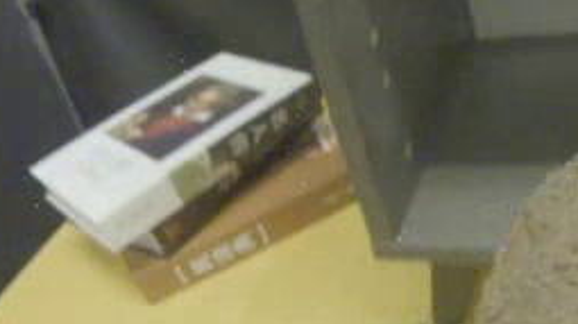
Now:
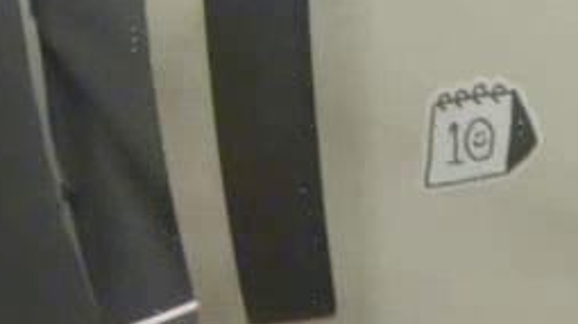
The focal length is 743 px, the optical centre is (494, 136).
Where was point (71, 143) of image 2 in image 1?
out of view
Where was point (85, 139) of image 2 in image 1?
out of view
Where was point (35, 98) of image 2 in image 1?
out of view
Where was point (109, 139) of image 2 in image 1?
out of view
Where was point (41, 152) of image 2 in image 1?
out of view
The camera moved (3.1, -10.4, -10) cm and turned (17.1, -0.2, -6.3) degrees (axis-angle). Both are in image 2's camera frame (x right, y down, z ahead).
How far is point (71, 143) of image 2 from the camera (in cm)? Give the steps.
In image 1: out of view, so can't triangulate
Depth ~ 98.9 cm
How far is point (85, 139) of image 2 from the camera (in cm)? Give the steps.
In image 1: out of view, so can't triangulate
Depth ~ 97.9 cm
